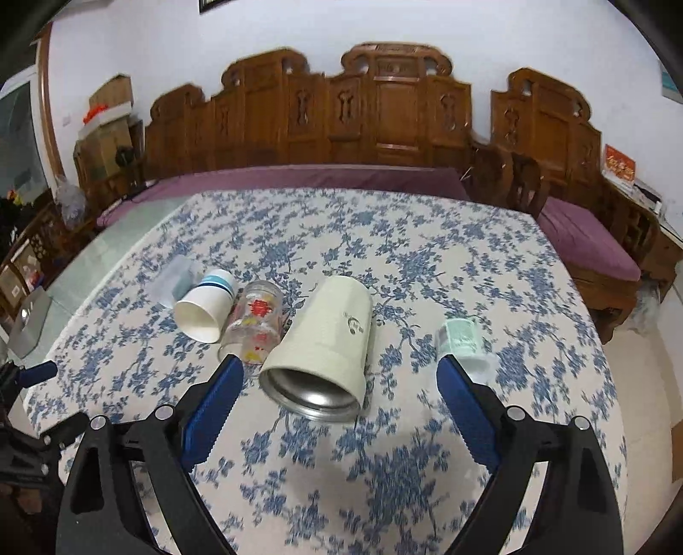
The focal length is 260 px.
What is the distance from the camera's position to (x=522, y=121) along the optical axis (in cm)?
84.1

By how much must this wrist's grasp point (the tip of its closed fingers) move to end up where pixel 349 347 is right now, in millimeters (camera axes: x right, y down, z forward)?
(7, 12, 83)

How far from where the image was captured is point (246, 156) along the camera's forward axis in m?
1.286

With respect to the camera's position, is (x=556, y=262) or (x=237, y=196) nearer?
(x=556, y=262)

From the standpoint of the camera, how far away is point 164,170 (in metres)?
1.444

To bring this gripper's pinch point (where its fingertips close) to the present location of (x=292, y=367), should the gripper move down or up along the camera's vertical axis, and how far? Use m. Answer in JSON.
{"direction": "down", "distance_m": 0.021}

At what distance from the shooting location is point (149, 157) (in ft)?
4.624

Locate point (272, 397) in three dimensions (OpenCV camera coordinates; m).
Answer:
(-0.065, 0.105, 0.231)

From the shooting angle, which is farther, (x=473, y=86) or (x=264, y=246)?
(x=473, y=86)

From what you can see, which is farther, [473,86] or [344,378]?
[473,86]

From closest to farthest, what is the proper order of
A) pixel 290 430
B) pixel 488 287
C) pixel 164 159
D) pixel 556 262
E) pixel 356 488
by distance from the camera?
1. pixel 356 488
2. pixel 290 430
3. pixel 488 287
4. pixel 556 262
5. pixel 164 159

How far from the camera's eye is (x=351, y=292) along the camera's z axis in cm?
26.5

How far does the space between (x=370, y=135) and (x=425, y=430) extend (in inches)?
48.59

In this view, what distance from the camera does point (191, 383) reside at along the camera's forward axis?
264 millimetres

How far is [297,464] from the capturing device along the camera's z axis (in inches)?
7.94

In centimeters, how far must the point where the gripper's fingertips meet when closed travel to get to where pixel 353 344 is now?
9.0

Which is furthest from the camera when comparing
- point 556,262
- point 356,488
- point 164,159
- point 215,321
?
point 164,159

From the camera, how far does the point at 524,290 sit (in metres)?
0.347

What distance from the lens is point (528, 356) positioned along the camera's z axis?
26.3 cm

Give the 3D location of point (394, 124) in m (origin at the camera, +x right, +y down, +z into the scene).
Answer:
(0.255, -0.767, 1.043)

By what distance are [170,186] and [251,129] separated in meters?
0.594

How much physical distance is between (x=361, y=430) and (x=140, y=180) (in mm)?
2180

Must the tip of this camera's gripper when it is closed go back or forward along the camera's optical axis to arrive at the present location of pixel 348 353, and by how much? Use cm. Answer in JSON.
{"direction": "forward", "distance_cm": 7.8}

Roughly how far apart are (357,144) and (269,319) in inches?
44.82

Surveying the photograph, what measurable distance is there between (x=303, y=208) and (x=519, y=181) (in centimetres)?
70.1

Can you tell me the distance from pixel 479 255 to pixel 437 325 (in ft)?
0.625

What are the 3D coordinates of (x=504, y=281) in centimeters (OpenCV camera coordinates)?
(26.7, -1.1, 36.7)
